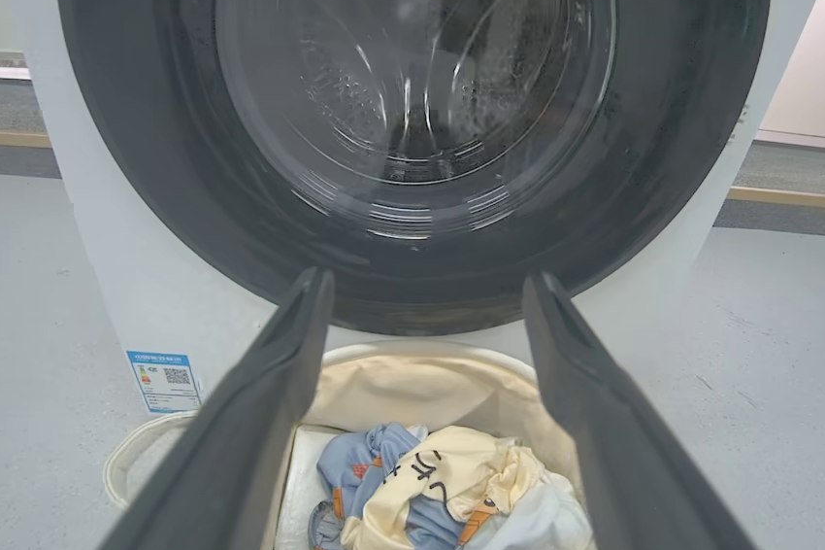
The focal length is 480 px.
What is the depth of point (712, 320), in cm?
88.5
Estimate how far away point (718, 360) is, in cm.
79.8
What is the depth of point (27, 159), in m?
1.084
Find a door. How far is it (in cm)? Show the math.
Location: (116, 136)
Edges: (91, 113), (738, 113)
Span in the image = 738 - 91 = 647 px
Real span ≈ 47.2 cm
Distance from the camera = focal length · real span / span in the image = 480 · 47.2 / 647 = 35.0 cm
